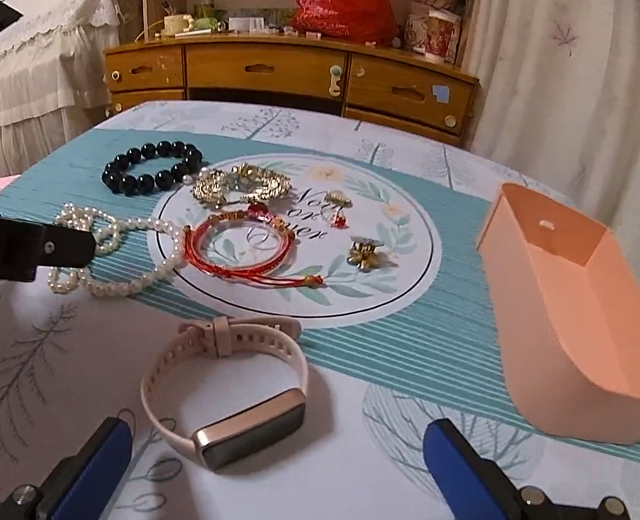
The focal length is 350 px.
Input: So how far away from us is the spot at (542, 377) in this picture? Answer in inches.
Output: Around 5.1 inches.
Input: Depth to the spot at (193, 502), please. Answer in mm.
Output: It's 95 millimeters away.
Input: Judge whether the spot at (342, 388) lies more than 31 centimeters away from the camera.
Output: No
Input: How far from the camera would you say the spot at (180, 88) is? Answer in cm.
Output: 95.9 centimeters or so.
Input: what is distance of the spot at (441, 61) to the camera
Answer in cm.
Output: The spot at (441, 61) sits about 93.4 centimeters away.
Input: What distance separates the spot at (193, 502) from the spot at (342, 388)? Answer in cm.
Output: Looks like 7.9 centimeters.
